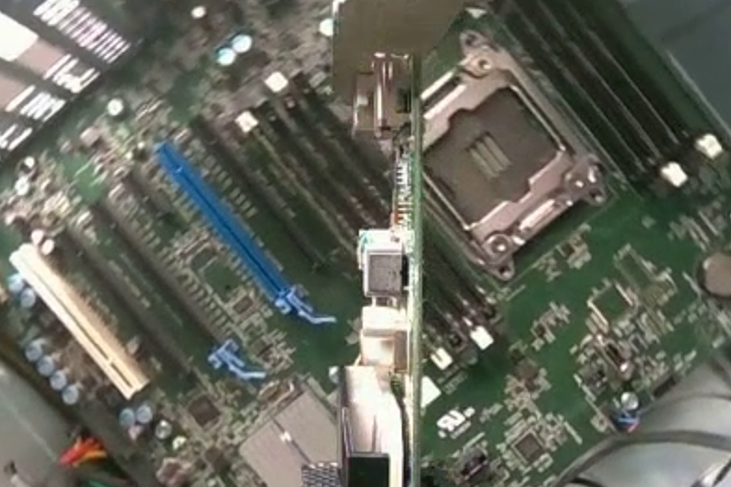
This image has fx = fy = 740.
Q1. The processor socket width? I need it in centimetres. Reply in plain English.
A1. The processor socket is roughly 7cm across.

